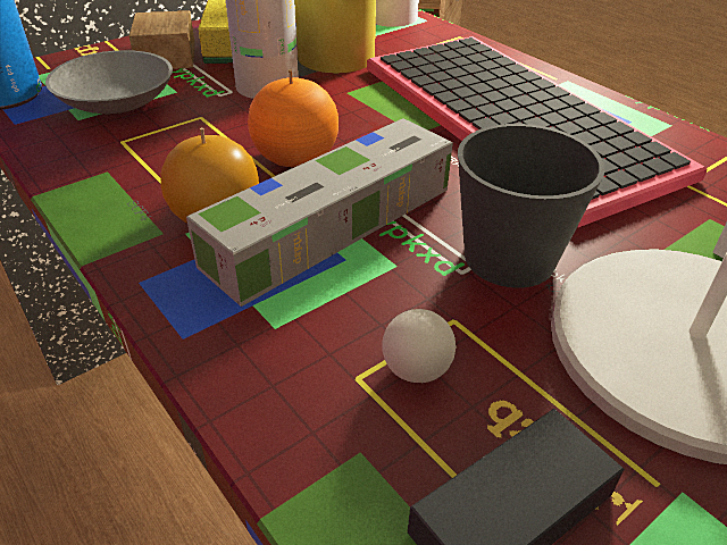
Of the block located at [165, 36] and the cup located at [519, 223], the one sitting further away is the block.
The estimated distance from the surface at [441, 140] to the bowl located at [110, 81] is 343 mm.
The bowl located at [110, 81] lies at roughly 617 mm from the camera.
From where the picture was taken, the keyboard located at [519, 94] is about 582 mm away.
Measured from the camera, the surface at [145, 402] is 1207 mm away.
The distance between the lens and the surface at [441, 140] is 466 mm.
